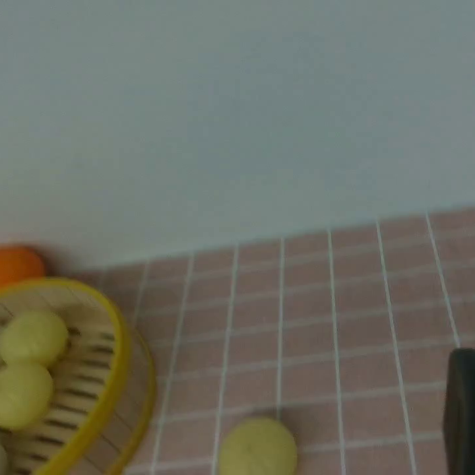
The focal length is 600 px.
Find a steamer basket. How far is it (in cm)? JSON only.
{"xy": [81, 443], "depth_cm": 42.1}
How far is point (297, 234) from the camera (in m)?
0.620
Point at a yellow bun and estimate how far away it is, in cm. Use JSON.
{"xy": [20, 388], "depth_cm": 48.3}
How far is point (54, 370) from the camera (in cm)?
53.4
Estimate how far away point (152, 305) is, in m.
0.599
